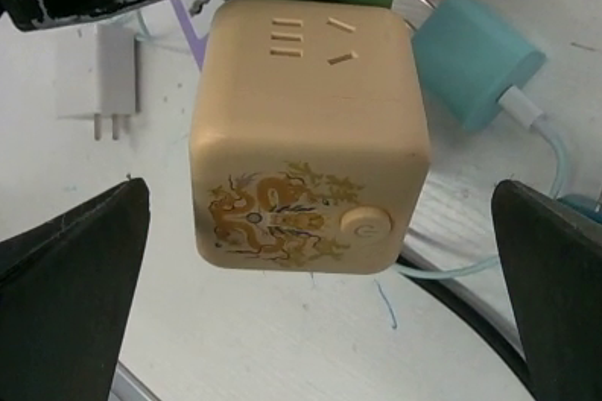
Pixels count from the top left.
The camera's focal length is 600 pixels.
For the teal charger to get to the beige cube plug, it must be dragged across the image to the left.
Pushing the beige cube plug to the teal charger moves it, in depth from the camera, farther
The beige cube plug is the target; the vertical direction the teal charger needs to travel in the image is down.
